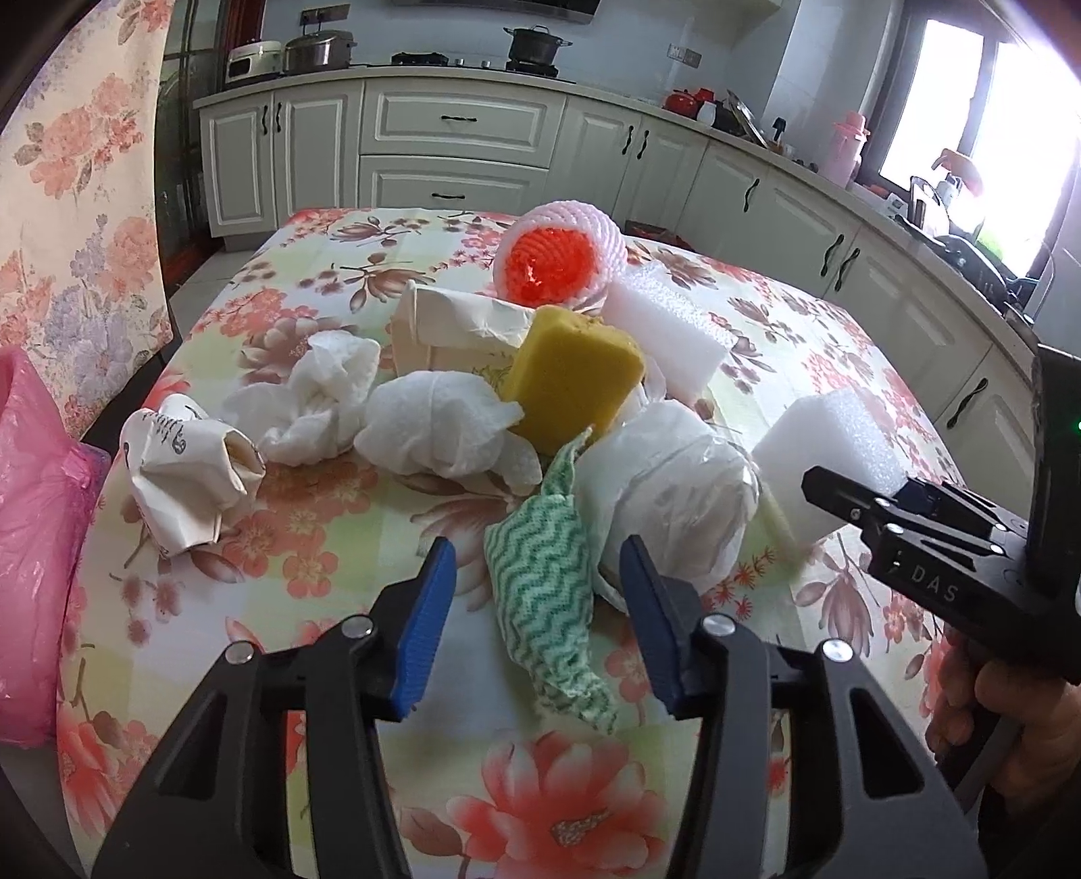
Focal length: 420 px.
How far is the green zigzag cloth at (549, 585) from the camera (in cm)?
14.1
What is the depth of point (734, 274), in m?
0.453
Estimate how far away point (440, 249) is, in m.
0.335
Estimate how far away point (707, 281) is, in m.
0.409
